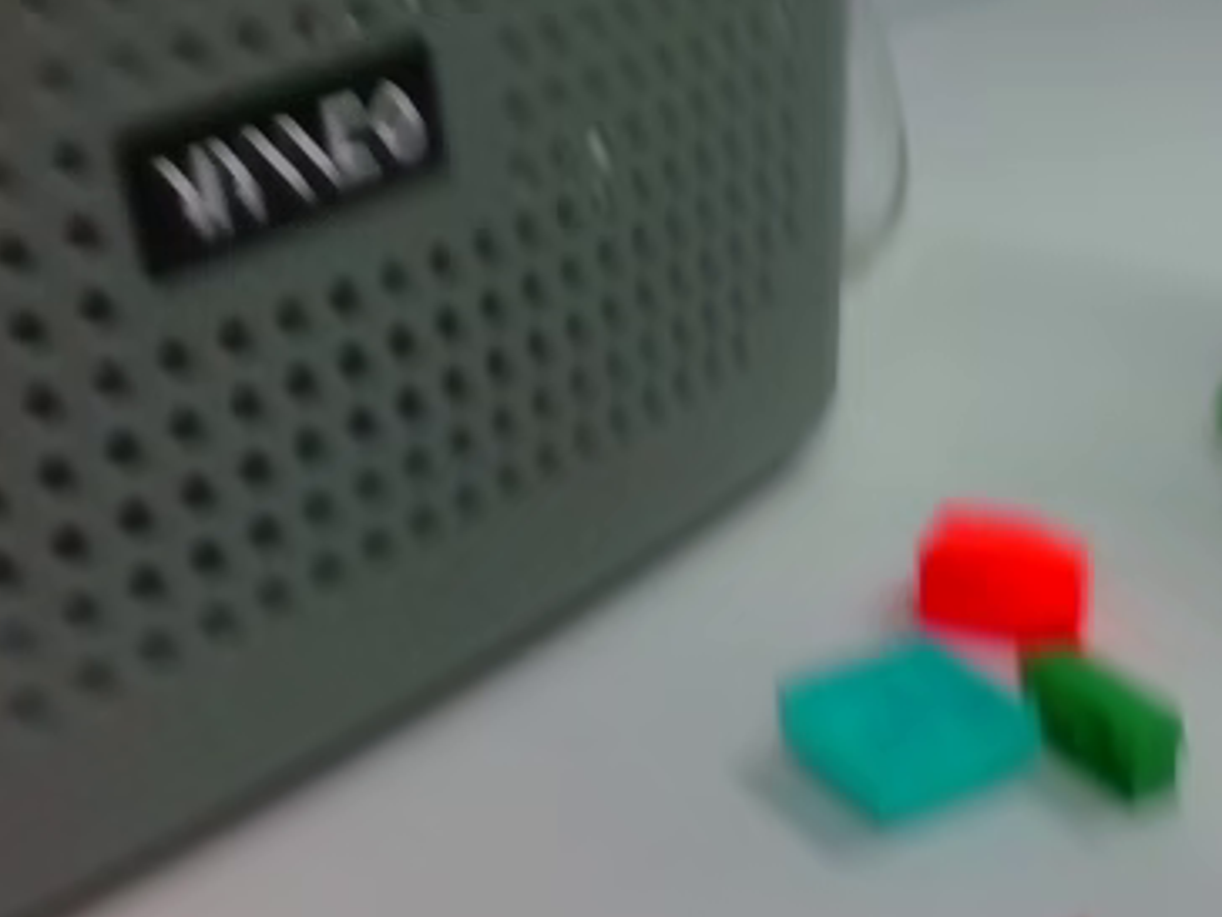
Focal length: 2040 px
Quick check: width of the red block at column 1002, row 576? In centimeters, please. 3.1 cm
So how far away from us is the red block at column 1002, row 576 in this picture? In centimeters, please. 38.1 cm
